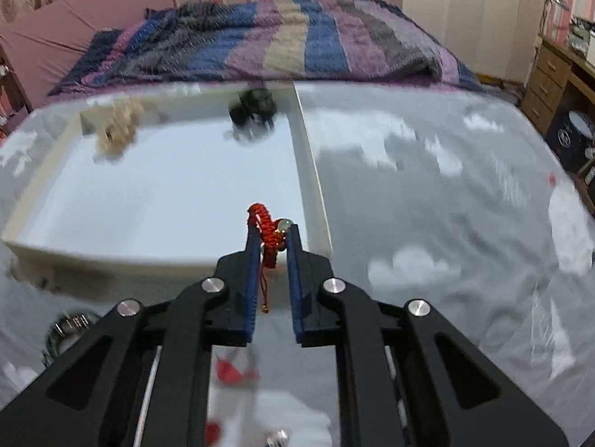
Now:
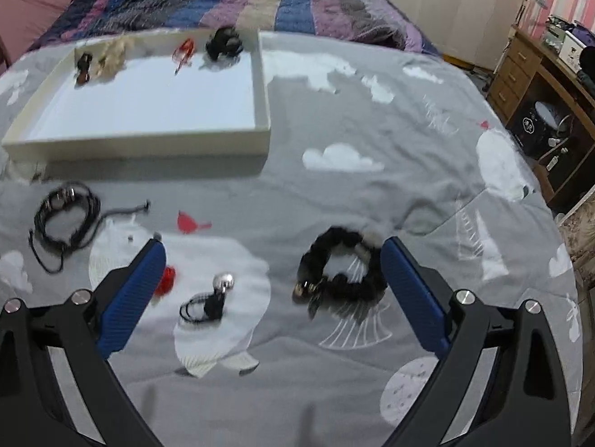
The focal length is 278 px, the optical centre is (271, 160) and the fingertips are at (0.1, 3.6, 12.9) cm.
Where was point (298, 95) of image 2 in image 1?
[353, 176]
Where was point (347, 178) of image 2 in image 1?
[422, 294]
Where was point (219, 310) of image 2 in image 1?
out of view
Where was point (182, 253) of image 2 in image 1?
[225, 408]
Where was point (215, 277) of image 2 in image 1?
[267, 434]
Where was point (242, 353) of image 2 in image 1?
out of view
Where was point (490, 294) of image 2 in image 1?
[554, 391]
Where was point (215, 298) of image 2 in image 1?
out of view
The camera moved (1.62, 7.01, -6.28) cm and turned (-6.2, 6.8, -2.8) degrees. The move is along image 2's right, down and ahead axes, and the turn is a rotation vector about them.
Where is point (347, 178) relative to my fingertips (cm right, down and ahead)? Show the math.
Match in image 1: (422, 294)
Lens distortion: too large to triangulate
Depth by eye: about 25.5 cm
Right of the camera: about 7.2 cm
Down from the camera: about 1.7 cm
From the fingertips = (right, down, depth) - fingertips = (7.2, 1.7, 25.5) - (0.1, 3.6, 12.9) = (7.1, -1.9, 12.6) cm
Would closing now pinch that exact spot? no
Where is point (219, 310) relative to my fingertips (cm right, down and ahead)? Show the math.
Match in image 1: out of view, so can't triangulate
Depth by eye: about 16.5 cm
Right of the camera: about -3.5 cm
Down from the camera: about 10.1 cm
From the fingertips = (right, down, depth) - fingertips = (-3.5, 10.1, 16.5) - (0.1, 3.6, 12.9) = (-3.6, 6.5, 3.6) cm
Would closing now pinch that exact spot? no
